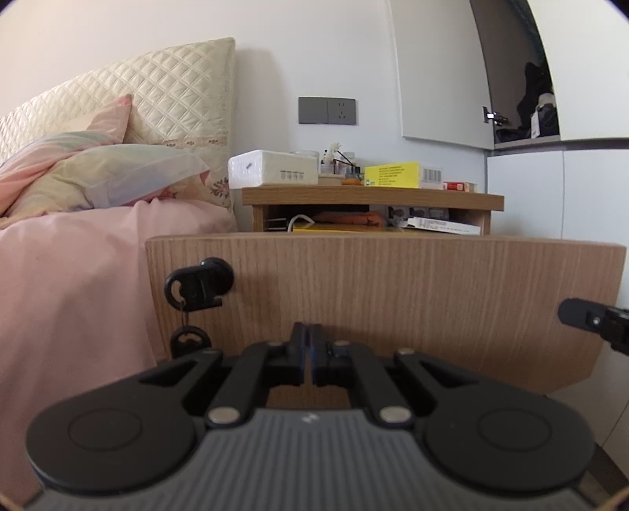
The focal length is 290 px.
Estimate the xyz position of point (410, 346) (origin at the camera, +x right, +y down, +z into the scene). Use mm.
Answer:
(58, 50, 160)

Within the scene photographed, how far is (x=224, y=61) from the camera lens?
649mm

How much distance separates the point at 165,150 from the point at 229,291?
17.05 inches

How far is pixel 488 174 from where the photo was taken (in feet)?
2.77

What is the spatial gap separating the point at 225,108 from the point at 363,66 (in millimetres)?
452

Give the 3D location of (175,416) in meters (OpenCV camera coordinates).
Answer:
(-0.031, 0.035, 0.054)

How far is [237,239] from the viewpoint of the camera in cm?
15.7

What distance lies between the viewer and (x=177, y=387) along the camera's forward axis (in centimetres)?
6.7

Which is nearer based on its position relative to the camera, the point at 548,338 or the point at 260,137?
the point at 548,338

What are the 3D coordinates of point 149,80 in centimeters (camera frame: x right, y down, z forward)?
(-45.8, -50.7, 60.1)

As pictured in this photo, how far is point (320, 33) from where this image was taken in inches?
28.32

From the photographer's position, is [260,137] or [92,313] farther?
[260,137]

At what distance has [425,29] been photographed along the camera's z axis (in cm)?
70.3

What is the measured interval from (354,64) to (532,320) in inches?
35.21

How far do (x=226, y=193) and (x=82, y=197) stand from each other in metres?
0.43

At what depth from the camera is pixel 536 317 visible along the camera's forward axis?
0.15 m

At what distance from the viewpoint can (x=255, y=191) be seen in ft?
1.28

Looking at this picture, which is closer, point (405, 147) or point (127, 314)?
point (127, 314)

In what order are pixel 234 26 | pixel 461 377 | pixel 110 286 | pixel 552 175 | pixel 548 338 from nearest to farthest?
pixel 461 377 → pixel 548 338 → pixel 110 286 → pixel 552 175 → pixel 234 26

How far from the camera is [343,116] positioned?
2.615ft

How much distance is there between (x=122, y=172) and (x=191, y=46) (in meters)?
0.54

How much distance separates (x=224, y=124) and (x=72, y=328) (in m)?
0.68

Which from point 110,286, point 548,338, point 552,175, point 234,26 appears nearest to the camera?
point 548,338
